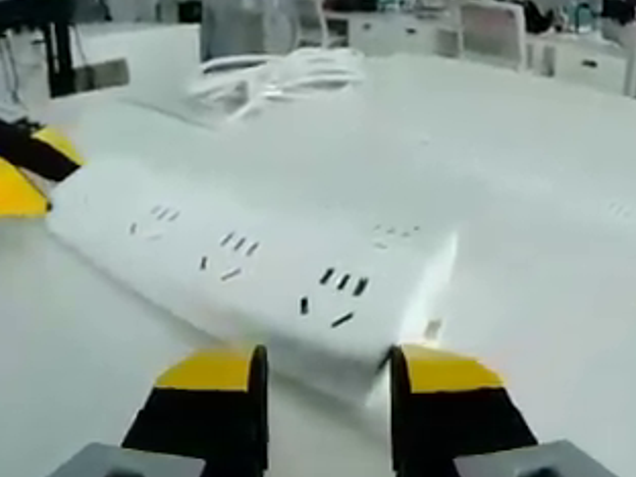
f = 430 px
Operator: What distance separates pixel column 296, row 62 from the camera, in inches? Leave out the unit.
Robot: 18.9
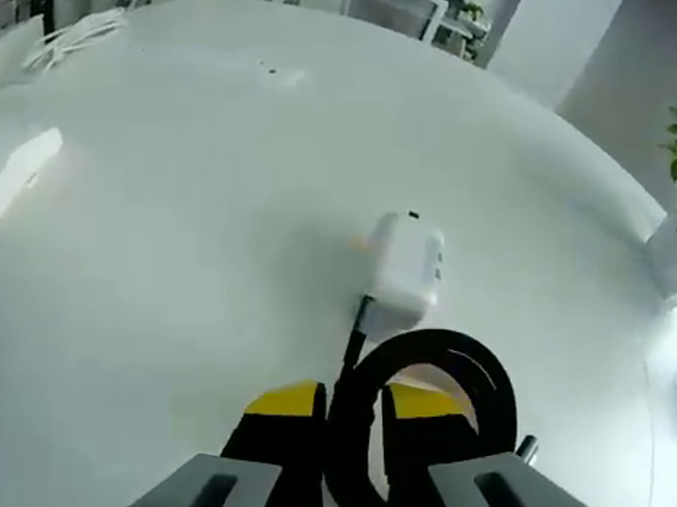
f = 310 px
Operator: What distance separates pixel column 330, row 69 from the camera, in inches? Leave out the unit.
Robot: 14.3
